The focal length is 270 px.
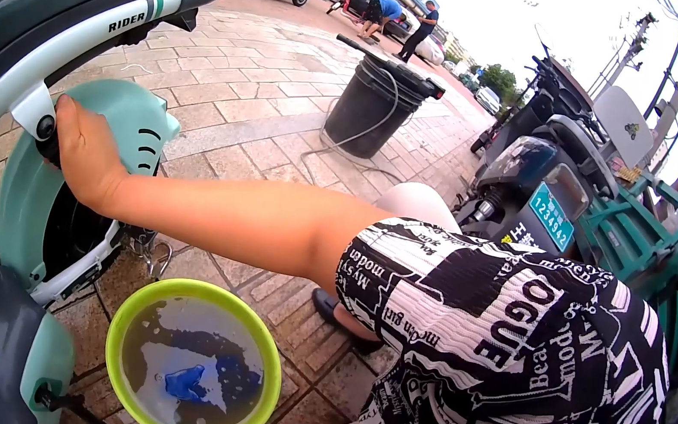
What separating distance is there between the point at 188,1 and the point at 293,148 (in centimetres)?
89.9

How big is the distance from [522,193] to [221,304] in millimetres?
822

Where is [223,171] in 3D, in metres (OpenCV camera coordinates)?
(-0.376, -0.132, 0.804)

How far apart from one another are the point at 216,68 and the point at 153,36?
0.567m

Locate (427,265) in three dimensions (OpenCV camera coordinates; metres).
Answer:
(0.050, 0.030, 0.140)

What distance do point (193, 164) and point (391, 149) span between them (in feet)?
3.887

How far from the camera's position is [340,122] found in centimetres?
123.7

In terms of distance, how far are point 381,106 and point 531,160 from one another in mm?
658

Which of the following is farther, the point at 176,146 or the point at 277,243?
the point at 176,146

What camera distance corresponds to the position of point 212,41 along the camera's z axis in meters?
1.364

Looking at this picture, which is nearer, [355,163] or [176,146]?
[176,146]

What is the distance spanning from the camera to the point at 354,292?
16.8 cm

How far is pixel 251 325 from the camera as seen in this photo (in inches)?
18.52

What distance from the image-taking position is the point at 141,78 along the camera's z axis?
832 mm

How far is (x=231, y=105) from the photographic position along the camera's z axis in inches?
40.96

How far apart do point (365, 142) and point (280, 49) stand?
1.260 meters

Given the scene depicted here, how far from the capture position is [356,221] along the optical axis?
215 mm

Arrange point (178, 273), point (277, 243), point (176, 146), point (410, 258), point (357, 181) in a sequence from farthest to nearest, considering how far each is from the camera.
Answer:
point (357, 181) > point (176, 146) > point (178, 273) > point (277, 243) > point (410, 258)

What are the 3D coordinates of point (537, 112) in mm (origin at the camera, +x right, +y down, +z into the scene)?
(1256, -611, 1231)

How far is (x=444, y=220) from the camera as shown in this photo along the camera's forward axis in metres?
0.436

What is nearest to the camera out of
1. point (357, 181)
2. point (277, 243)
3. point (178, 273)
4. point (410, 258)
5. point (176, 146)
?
point (410, 258)

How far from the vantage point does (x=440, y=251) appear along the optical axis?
0.478ft
